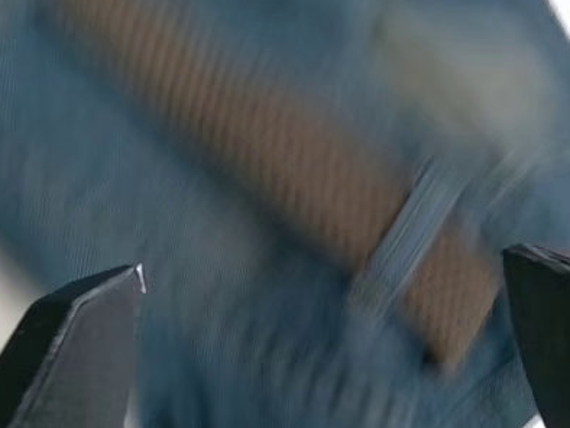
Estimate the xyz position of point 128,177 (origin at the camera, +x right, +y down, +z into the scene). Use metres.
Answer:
(-0.043, -0.010, 0.157)

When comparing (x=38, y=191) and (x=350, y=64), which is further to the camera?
(x=350, y=64)

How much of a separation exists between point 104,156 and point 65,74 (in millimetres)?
27

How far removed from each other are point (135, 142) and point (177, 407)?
0.074 metres

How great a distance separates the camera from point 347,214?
0.542 feet

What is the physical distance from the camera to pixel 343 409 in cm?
14.5

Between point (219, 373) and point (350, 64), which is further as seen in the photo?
point (350, 64)

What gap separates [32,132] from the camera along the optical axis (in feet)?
0.505

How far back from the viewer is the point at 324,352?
5.92 inches

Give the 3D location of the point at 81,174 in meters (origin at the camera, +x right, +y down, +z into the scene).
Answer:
(-0.055, -0.011, 0.154)

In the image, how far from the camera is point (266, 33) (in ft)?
0.635

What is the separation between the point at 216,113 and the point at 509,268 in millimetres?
102

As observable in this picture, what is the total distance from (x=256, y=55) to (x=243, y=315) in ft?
0.280

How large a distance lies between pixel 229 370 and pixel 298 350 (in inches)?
0.75

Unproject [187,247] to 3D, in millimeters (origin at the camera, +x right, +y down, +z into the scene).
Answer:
(-26, 9, 154)

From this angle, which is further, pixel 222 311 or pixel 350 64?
pixel 350 64

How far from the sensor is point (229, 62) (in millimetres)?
178

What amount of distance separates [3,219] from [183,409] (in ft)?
0.216

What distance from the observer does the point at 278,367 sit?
14.7 centimetres

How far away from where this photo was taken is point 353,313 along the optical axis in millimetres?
156

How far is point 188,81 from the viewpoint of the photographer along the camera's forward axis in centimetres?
17.1
